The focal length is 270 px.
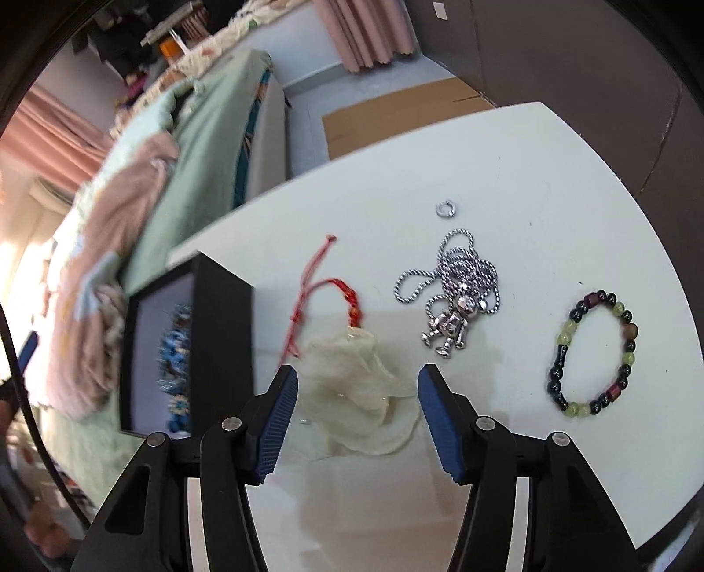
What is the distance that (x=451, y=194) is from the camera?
167 mm

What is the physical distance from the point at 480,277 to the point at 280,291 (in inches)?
5.26

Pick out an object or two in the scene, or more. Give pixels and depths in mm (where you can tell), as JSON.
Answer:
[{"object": "box", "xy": [194, 348], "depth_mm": 128}, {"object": "small silver ring", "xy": [447, 208]}, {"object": "red cord", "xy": [353, 301]}, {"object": "pale gauze pouch", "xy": [352, 387], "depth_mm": 134}, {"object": "figure pendant", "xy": [458, 295], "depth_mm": 144}]

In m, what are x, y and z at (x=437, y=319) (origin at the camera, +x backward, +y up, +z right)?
(-0.144, -0.009, 0.044)

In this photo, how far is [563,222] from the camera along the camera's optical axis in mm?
131

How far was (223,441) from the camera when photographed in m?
0.065

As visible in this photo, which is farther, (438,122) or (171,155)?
(438,122)

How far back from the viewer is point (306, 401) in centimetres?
14.2

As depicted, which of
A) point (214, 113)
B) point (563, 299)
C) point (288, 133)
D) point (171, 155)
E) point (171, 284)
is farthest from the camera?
point (288, 133)

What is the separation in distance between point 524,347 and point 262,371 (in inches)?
6.38

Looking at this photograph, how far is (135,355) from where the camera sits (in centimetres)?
16.5

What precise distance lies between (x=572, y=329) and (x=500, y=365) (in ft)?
0.158

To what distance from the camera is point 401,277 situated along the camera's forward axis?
0.527 ft

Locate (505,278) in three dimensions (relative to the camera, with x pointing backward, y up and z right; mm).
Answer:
(-137, 14, 85)

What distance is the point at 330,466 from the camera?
5.33 inches

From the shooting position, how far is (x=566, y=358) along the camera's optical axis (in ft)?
0.361

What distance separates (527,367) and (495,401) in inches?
0.96

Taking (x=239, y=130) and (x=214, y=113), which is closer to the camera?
(x=214, y=113)
